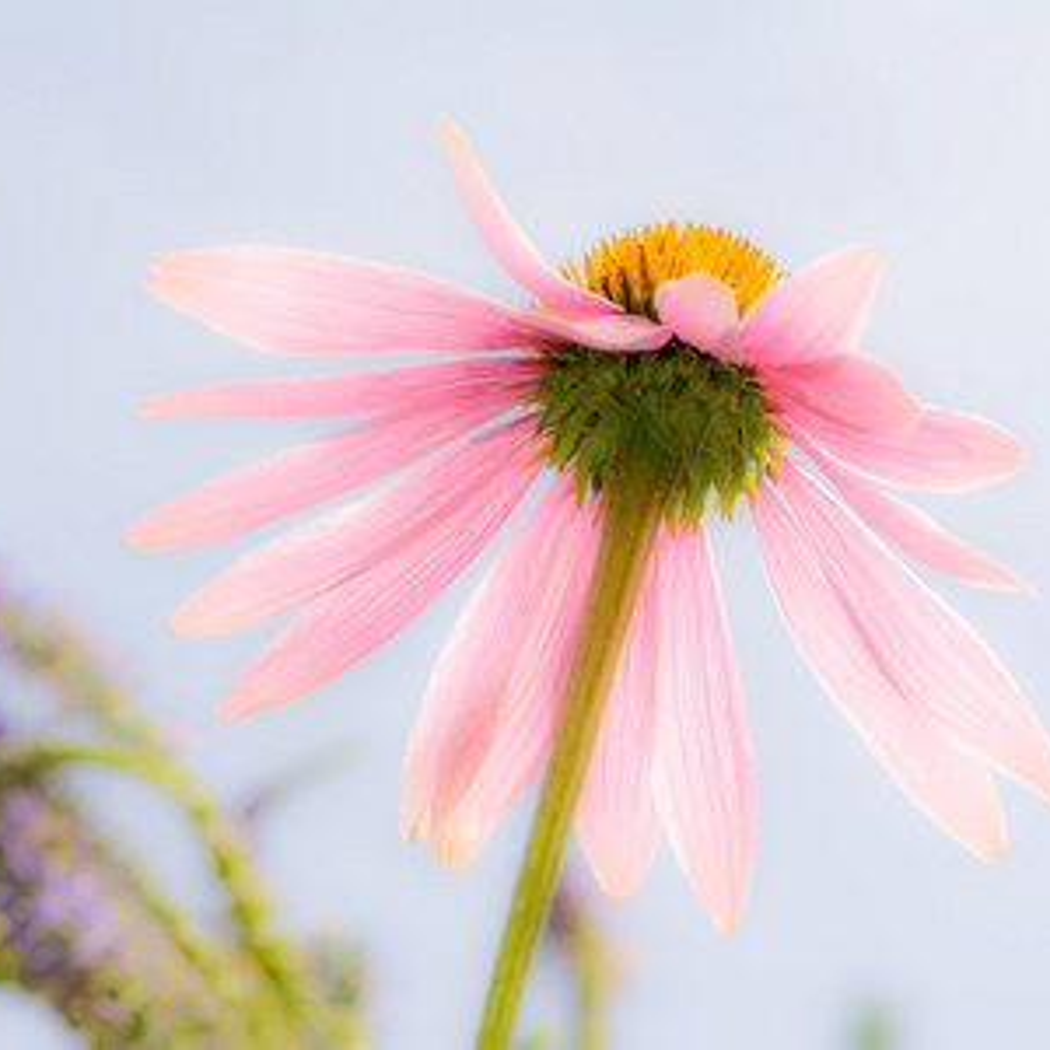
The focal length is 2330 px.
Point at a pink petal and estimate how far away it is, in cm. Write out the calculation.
Location: (362, 306)
Edge pixels: (148, 281), (666, 337)
Size in the image = √((666 − 148)² + (337 − 281)²) = 521 px
True size ≈ 4.4 cm
Distance = focal length × true size / size in the image = 2330 × 4.4 / 521 = 19.7 cm
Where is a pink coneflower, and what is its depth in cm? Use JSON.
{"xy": [582, 432], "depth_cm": 21.5}
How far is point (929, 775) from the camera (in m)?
0.21
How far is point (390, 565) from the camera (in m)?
0.23
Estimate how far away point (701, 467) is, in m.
0.21
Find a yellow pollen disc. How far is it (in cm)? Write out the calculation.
Location: (670, 260)
Edge pixels: (561, 271), (775, 264)
Size in the image = √((775 − 561)² + (271 − 264)²) = 214 px
True size ≈ 2.3 cm
Distance = focal length × true size / size in the image = 2330 × 2.3 / 214 = 25.0 cm
